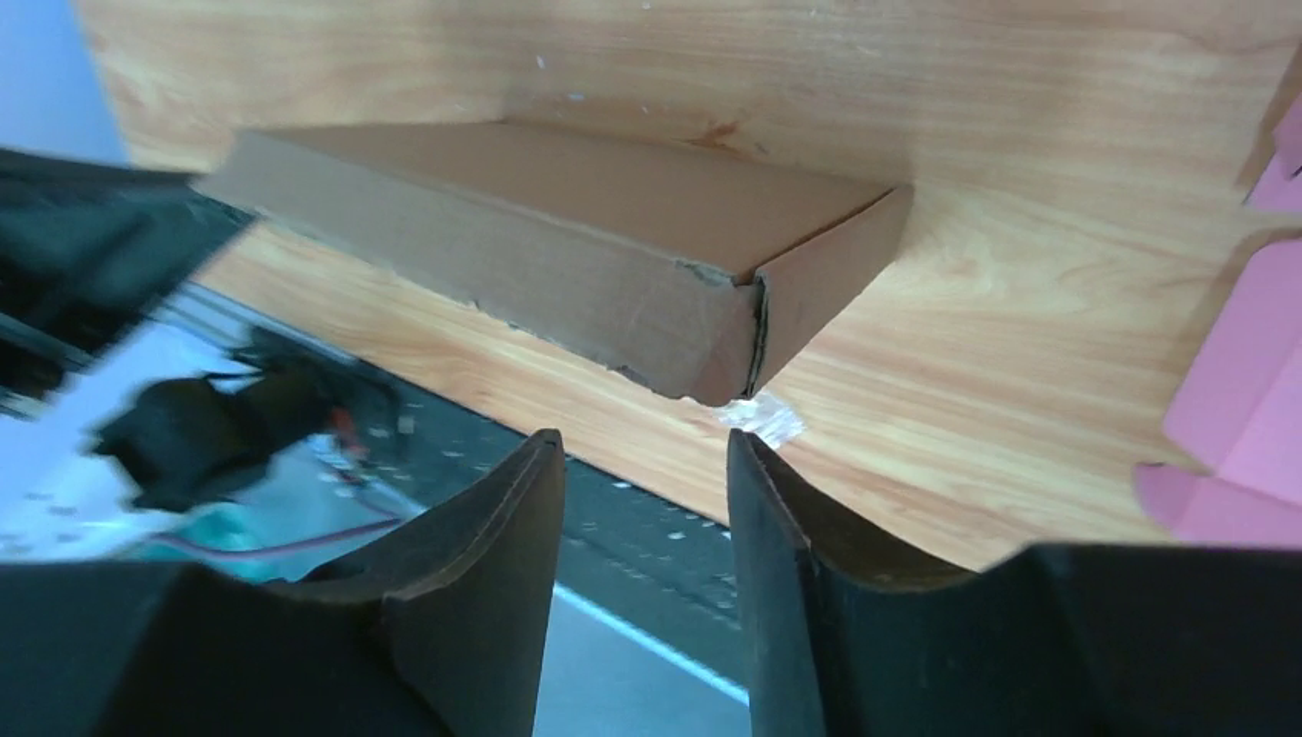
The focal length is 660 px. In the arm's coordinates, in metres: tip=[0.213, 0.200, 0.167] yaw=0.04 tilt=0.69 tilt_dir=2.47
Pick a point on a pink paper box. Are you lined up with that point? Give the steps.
Pink paper box: at (1232, 423)
Where the gripper would land if lowered straight down: (839, 266)
Offset right in the image ~ 0.133 m
Offset up in the image ~ -0.028 m
Image right, in the arm's axes = (cos(yaw), sin(yaw)) = (cos(0.04), sin(0.04)) = (0.999, 0.040)
Image up, in the arm's axes = (-sin(yaw), cos(yaw)) = (-0.040, 0.999)
Move = offset right * image right + offset up * image up = 0.133 * (0.999, 0.040) + (-0.028) * (-0.040, 0.999) = (0.134, -0.023) m
Target = tip + move = (0.213, 0.200) + (0.134, -0.023) = (0.347, 0.177) m
Length of the move = sqrt(0.134**2 + (-0.023)**2) = 0.136 m
Lined up (within 0.02 m)? 0.136 >= 0.02, so no
